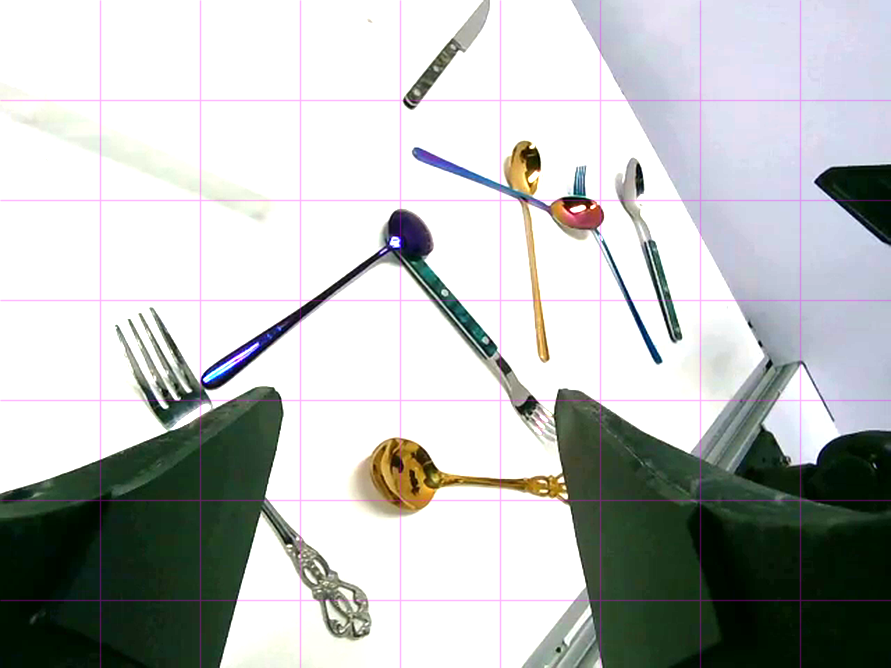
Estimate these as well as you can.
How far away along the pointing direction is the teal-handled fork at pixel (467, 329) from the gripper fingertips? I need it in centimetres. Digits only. 17.7
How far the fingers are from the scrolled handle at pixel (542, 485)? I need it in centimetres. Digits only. 28.2
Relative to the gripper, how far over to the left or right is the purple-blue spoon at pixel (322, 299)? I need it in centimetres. left 6.6
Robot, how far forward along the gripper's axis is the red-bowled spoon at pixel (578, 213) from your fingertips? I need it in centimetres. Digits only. 34.0
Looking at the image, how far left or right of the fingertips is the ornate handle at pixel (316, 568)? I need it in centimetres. left 5.8
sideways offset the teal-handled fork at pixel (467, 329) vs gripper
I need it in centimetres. right 2.7
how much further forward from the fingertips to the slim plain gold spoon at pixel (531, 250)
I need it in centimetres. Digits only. 28.8
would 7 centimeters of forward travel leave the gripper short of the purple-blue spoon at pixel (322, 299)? Yes
